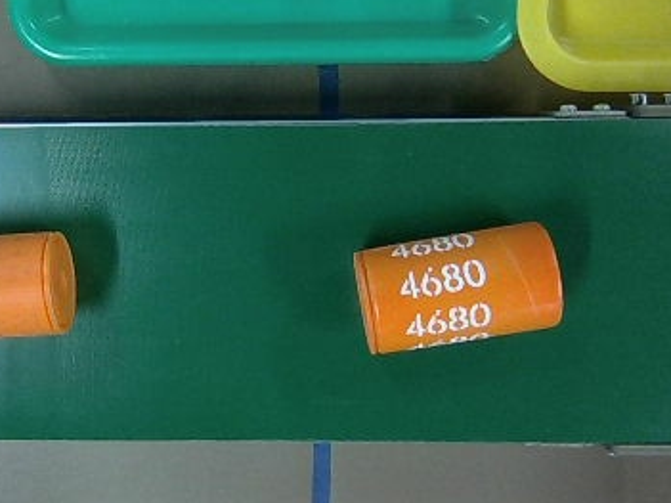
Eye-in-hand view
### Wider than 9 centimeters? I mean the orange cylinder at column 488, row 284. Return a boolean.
false

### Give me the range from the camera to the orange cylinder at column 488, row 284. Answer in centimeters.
37.7

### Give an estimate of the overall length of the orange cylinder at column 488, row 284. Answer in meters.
0.084

